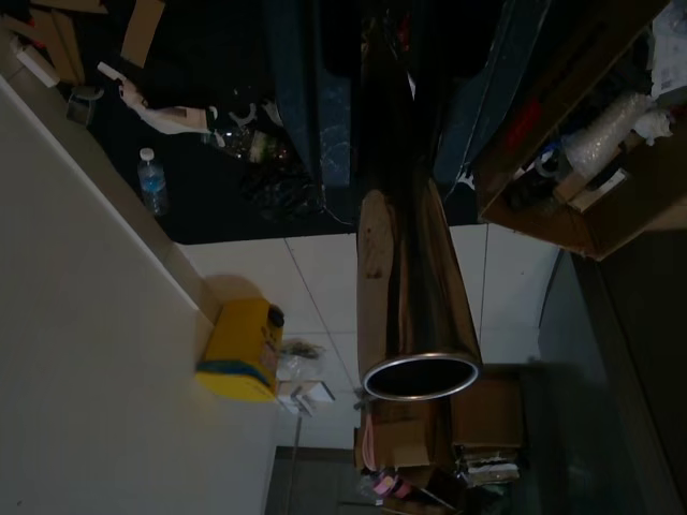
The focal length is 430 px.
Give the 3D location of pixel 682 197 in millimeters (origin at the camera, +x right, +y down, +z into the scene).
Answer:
(593, -122, 733)

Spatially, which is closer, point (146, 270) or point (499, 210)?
point (499, 210)

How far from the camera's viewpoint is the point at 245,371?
1249 millimetres

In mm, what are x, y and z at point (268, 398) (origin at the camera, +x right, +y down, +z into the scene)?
(-231, 417, 1356)

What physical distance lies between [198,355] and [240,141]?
729 mm

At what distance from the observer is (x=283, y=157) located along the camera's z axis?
2.875ft

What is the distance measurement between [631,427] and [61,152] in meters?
1.25

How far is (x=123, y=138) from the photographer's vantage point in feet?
3.10

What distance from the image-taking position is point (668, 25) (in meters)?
0.63

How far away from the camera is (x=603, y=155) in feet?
2.40

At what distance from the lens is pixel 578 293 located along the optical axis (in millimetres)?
978

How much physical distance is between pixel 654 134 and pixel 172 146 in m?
0.97

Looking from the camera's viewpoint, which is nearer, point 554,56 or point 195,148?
point 554,56

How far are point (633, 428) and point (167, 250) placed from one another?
1.16 meters

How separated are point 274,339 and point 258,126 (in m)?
0.77

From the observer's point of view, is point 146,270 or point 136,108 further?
point 146,270

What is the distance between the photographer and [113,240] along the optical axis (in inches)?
39.82

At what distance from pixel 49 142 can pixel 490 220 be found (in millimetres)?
898

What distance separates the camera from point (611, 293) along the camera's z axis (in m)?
0.94

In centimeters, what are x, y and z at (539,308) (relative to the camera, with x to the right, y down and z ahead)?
(61.2, 12.6, 131.3)

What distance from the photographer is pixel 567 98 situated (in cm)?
64.9
